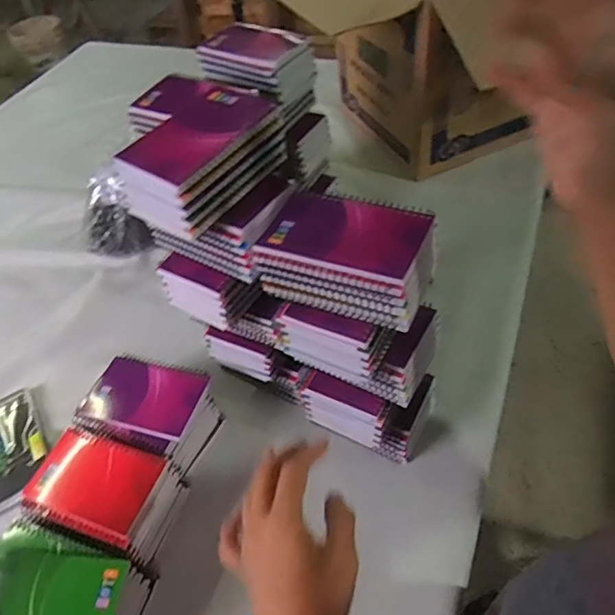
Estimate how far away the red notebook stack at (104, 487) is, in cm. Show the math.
Endpoints: (43, 461), (172, 521)
Actual size ≈ 15.5 cm
Size in pixels = √((172 - 43)² + (521 - 461)²) = 142 px
Focal length ≈ 530 px
Depth = focal length × actual size / size in pixels = 530 × 15.5 / 142 = 57.9 cm
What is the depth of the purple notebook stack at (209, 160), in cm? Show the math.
Endpoints: (133, 215), (270, 100)
Actual size ≈ 16.3 cm
Size in pixels = √((270 - 133)² + (215 - 100)²) = 179 px
Depth = focal length × actual size / size in pixels = 530 × 16.3 / 179 = 48.3 cm
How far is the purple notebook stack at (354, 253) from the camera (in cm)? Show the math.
Endpoints: (259, 237), (432, 280)
Actual size ≈ 15.5 cm
Size in pixels = √((432 - 259)² + (280 - 237)²) = 178 px
Depth = focal length × actual size / size in pixels = 530 × 15.5 / 178 = 46.2 cm
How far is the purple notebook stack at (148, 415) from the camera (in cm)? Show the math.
Endpoints: (97, 379), (214, 435)
Actual size ≈ 15.6 cm
Size in pixels = √((214 - 97)² + (435 - 379)²) = 130 px
Depth = focal length × actual size / size in pixels = 530 × 15.6 / 130 = 63.6 cm
